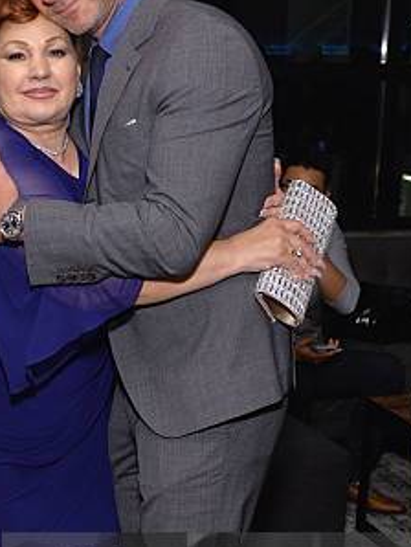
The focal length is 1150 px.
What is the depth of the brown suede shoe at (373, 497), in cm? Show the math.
Edges: (348, 488), (402, 514)
True size parallel to the image plane ≈ 21.8 cm
Size in the image = sqrt((402 - 348)^2 + (514 - 488)^2) = 60 px
Depth = focal length * true size / size in the image = 1150 * 21.8 / 60 = 417.8 cm
